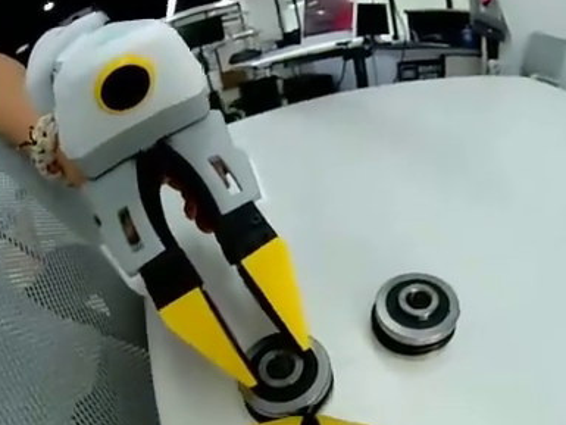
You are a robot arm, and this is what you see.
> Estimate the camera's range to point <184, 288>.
120 mm
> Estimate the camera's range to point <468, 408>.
96 mm
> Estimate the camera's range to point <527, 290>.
136 mm
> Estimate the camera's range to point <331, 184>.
281 mm
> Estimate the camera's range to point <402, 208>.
229 mm
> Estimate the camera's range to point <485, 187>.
232 mm
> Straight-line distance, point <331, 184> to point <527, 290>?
187 mm
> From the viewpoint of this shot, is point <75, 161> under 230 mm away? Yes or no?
Yes
